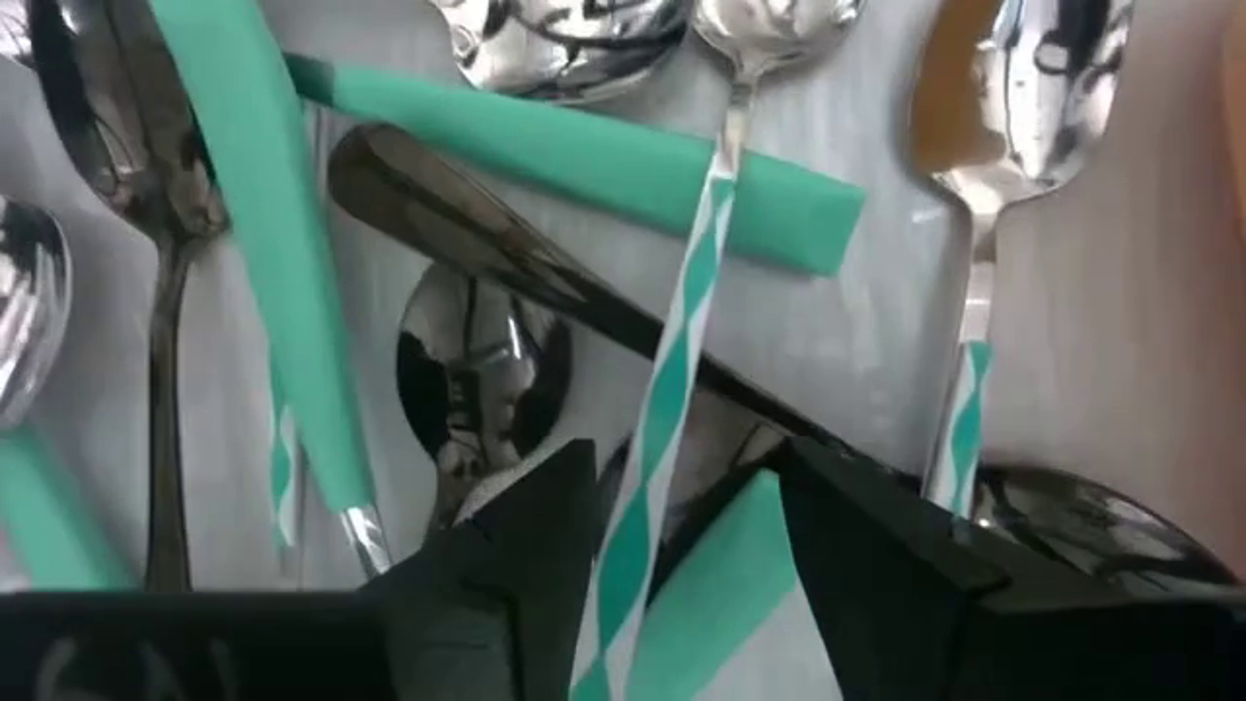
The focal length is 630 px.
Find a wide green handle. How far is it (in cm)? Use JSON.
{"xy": [711, 587], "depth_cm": 12.8}
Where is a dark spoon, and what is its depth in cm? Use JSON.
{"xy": [524, 230], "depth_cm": 12.6}
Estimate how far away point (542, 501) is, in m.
0.078
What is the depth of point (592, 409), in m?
0.137
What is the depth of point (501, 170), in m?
0.131
